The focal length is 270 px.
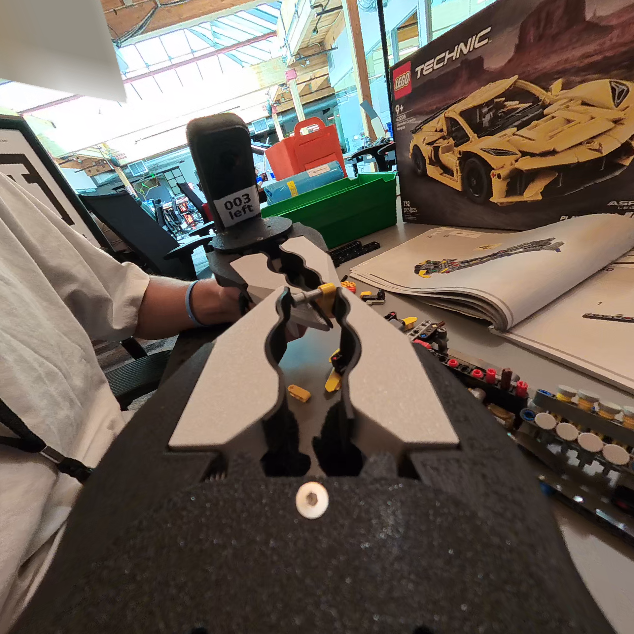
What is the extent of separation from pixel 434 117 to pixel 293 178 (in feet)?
2.912

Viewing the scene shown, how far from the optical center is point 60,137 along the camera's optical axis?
4.767 m

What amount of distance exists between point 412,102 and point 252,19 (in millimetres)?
6729

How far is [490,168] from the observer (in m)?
0.383

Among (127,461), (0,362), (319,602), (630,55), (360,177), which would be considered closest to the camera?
(319,602)

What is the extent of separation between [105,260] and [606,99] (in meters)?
0.584

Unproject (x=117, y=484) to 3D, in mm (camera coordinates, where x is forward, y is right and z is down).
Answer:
(56, -42, 35)

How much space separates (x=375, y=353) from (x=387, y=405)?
21mm

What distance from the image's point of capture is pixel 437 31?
4313 millimetres

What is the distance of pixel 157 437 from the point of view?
64 mm

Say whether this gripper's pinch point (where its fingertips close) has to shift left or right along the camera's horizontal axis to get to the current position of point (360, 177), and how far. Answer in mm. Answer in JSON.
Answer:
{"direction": "right", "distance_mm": 115}

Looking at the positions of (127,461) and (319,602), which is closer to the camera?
(319,602)

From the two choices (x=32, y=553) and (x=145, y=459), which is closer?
(x=145, y=459)

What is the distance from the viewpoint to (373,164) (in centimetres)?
388.4

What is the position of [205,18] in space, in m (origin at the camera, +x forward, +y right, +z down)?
(3.750, -1.571, -4.206)

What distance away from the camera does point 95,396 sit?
0.281m

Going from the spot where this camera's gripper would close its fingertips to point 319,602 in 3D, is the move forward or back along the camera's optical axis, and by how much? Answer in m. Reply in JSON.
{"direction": "back", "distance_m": 0.114}

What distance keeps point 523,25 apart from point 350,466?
480 millimetres

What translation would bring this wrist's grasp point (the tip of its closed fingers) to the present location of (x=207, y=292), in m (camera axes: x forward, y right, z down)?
(0.186, -0.138, -0.017)

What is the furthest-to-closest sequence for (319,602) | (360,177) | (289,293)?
(360,177), (289,293), (319,602)

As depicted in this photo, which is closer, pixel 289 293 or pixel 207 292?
pixel 289 293

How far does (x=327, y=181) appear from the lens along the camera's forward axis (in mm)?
1233

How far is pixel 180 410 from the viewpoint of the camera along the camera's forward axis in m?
0.071

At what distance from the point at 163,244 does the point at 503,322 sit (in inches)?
62.25

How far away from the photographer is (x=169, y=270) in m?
1.242

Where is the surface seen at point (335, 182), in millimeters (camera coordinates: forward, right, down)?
(699, 48, -353)

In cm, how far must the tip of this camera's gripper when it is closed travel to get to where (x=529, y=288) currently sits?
20.2
